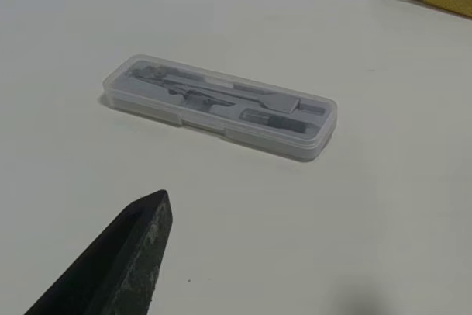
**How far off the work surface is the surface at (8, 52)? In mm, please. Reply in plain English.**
Measured up from the work surface, the surface at (8, 52) is at 0 mm.

